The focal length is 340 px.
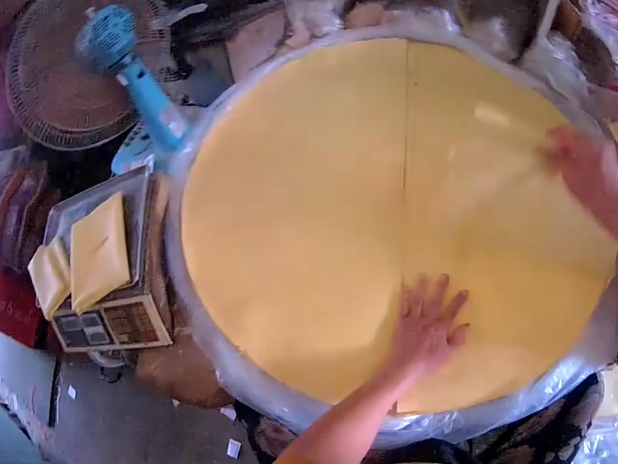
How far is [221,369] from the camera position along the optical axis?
1.614 ft

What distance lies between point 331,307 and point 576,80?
2.544 feet

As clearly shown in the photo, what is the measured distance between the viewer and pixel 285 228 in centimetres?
64.5

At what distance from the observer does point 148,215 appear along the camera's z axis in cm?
57.0

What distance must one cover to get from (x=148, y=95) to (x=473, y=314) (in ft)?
2.495

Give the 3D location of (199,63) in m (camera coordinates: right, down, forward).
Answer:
(-0.292, -0.407, 0.727)

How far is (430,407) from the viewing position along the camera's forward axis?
0.434 m

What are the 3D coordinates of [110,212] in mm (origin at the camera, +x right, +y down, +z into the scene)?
(-378, -39, 549)

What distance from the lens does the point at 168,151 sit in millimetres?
656

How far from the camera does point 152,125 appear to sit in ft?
2.178

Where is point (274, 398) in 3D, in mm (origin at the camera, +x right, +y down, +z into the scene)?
(-64, 248, 465)

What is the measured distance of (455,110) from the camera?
641 mm

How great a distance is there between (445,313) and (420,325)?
0.045 metres

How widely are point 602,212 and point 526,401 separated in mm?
339

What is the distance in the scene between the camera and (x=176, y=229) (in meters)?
0.602

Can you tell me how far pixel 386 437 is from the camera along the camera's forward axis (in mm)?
425
